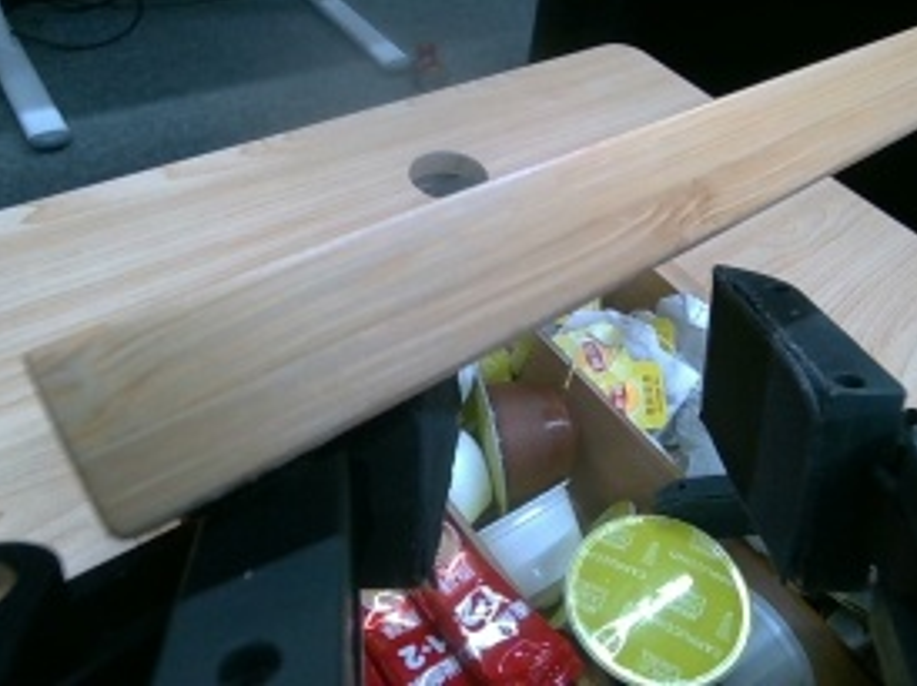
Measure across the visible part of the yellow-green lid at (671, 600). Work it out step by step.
Physical size ~ 5.3 cm
Opposite edges: (567, 600), (747, 600)
Size in pixels = 747 - 567 = 180 px
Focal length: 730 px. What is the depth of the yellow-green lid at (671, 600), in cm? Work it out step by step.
Distance from the camera = focal length * physical size / size in pixels = 730 * 5.3 / 180 = 21.5 cm
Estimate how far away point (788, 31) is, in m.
1.060
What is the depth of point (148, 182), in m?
0.411
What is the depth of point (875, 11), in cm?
94.7
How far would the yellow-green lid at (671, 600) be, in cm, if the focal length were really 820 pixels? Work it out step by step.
Distance from the camera = focal length * physical size / size in pixels = 820 * 5.3 / 180 = 24.1 cm
